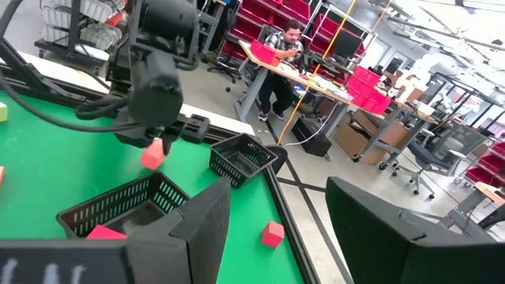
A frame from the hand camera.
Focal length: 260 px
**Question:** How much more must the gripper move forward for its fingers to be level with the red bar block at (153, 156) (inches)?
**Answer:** 12.9 inches

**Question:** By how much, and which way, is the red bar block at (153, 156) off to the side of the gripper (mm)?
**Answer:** 194 millimetres to the left

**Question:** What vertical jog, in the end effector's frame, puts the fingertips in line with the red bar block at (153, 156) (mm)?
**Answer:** 129 millimetres down

